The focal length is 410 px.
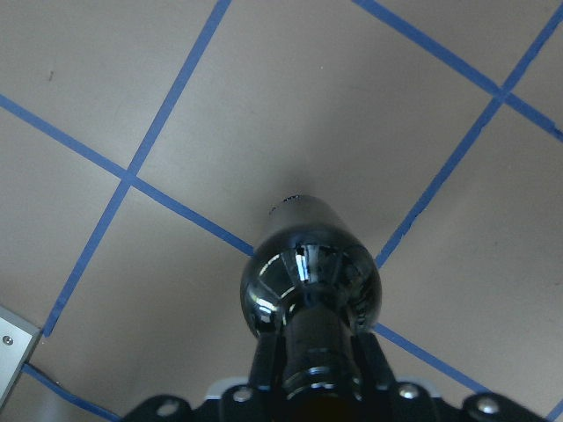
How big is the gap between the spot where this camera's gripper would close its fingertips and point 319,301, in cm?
2.5

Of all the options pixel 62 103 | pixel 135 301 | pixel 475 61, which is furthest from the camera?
pixel 135 301

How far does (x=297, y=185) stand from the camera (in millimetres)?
375

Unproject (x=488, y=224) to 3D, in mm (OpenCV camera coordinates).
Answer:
(187, 13, 375)

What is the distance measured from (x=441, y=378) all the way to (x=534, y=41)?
12.78 inches

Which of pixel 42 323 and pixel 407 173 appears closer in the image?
pixel 407 173

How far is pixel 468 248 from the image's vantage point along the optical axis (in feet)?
1.249

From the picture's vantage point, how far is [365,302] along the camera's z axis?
198 millimetres

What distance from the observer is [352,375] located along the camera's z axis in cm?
12.3

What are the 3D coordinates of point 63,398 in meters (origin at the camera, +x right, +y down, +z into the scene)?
(-0.240, 0.204, 0.438)

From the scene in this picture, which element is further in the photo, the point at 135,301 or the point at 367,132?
the point at 135,301

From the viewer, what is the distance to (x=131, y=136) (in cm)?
37.3

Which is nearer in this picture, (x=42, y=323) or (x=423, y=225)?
(x=423, y=225)

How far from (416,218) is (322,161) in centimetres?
10.2

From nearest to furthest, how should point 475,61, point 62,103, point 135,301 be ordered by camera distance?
point 475,61
point 62,103
point 135,301

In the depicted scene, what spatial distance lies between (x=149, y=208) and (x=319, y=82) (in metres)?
0.197

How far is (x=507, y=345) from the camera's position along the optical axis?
0.401 meters

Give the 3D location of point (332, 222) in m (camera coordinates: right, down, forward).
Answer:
(0.027, 0.007, 0.232)

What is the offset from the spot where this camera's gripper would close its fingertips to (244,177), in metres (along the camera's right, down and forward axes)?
(-0.049, -0.089, 0.216)

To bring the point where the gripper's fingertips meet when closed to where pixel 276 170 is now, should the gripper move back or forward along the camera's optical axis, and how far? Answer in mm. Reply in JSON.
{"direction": "forward", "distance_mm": 213}

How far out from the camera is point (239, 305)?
406mm

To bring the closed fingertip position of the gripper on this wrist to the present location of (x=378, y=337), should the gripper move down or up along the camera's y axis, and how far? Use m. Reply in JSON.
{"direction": "down", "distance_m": 0.068}

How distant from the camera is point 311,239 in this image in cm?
20.3

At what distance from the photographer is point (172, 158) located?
1.233 feet

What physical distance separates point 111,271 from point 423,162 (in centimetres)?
31.7

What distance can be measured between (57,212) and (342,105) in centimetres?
28.9

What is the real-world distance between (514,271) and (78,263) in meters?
0.421
